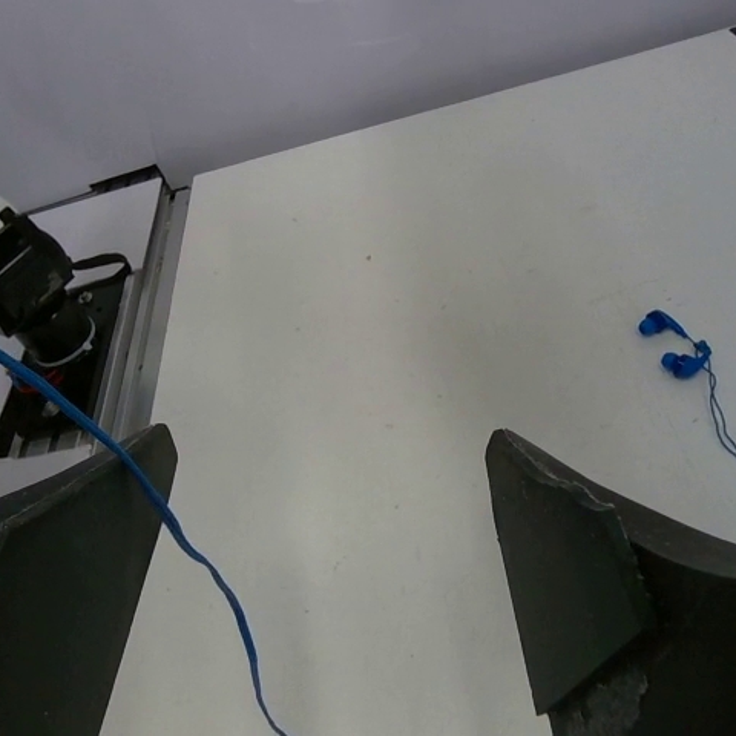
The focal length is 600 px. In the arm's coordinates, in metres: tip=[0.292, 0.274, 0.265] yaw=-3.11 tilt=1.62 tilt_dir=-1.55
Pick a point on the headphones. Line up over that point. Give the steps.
Headphones: pixel (683, 367)
Where the gripper would land: (434, 701)
Gap right in the picture ≈ 0.190 m
Gap up in the picture ≈ 0.193 m
Picture right, in the arm's axes = (cos(yaw), sin(yaw)) = (cos(-3.11), sin(-3.11)) = (-1.000, -0.032)
Picture up, in the arm's axes = (-sin(yaw), cos(yaw)) = (0.032, -1.000)
Move = gap right × picture right + gap up × picture up = 0.190 × (-1.000, -0.032) + 0.193 × (0.032, -1.000) = (-0.184, -0.199) m
Goal = tip + move = (0.292, 0.274) + (-0.184, -0.199) = (0.108, 0.075) m
Length of the move = √((-0.184)² + (-0.199)²) = 0.271 m
Already lined up (within 0.02 m)? 0.271 ≥ 0.02, so no
